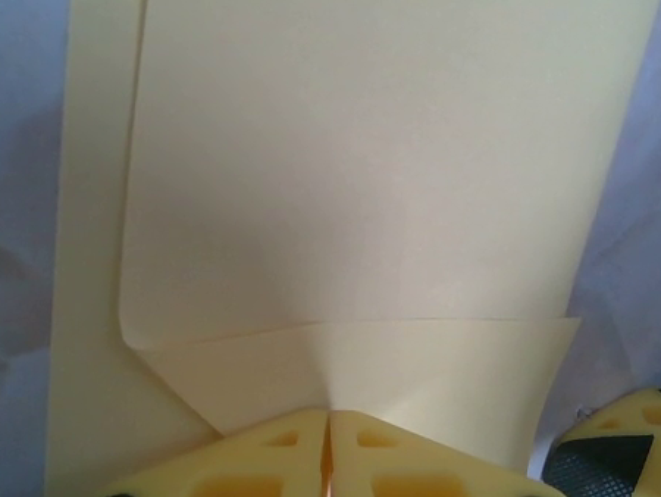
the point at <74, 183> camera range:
6.1 centimeters
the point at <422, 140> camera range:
8.5 centimeters
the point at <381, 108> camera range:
7.9 centimeters
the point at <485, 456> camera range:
12.5 centimeters
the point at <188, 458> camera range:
7.4 centimeters
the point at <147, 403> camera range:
7.5 centimeters
